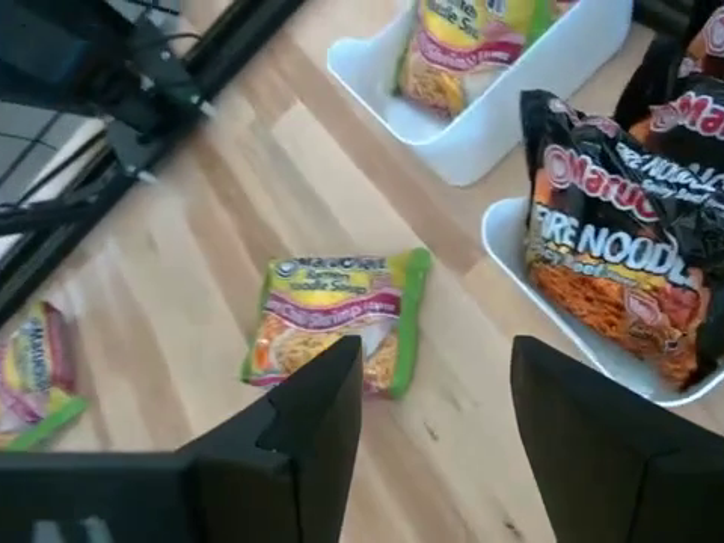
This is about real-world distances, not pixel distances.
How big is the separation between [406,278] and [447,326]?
0.151 ft

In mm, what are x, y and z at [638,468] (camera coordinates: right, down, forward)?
(34, 24, 58)

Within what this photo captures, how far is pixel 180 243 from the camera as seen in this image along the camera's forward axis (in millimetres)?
535

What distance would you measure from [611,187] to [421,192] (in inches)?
7.50

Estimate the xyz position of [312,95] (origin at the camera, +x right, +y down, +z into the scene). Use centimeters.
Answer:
(-4.8, -17.7, 50.2)

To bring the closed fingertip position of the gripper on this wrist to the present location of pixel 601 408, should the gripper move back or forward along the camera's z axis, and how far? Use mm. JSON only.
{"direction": "back", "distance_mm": 38}

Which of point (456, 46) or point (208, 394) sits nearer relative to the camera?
point (456, 46)

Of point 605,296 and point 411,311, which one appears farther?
point 411,311

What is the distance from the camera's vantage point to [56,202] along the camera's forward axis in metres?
0.588

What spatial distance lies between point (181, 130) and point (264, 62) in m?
0.122

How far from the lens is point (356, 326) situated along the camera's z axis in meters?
0.349

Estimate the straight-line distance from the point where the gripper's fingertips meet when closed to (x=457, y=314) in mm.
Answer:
253

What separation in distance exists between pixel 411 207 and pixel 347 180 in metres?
0.074

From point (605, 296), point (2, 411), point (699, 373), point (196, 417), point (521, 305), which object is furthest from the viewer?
point (2, 411)

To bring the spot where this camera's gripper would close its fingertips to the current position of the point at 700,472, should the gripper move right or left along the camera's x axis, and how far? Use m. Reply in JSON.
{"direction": "right", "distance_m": 0.017}

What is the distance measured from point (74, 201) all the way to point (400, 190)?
0.407 metres

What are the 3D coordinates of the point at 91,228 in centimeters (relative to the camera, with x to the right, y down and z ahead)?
(-32.9, -5.2, 62.2)

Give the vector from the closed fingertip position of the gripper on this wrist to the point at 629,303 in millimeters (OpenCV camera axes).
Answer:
(118, -3, 133)

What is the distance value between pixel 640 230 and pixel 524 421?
0.550 feet

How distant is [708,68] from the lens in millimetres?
237

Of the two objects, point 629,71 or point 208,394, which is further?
point 208,394

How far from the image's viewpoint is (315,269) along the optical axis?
15.27 inches

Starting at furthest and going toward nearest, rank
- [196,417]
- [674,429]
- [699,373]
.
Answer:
[196,417] > [699,373] > [674,429]

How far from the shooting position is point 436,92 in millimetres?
371

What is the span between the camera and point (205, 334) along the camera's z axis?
0.475 meters

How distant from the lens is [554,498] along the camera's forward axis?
8.3 centimetres

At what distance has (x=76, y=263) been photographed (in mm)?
621
